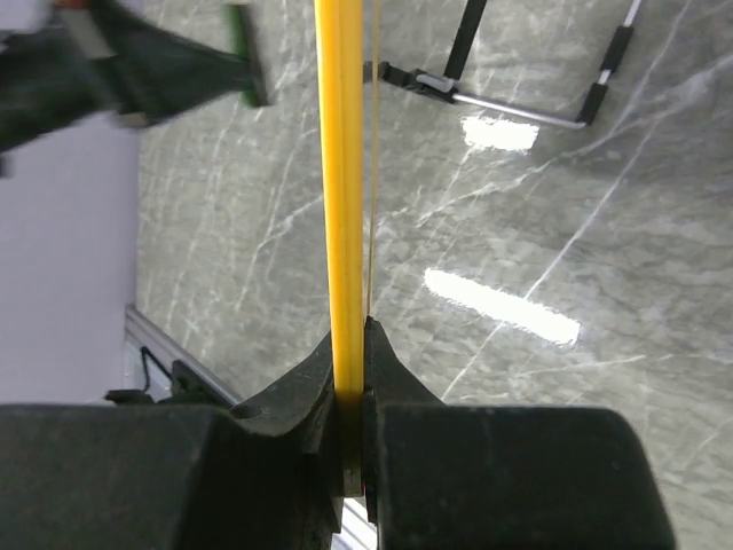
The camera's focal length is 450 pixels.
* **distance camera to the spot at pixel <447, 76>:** 363 mm
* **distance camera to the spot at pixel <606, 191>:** 300 mm
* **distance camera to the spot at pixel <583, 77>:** 300 mm
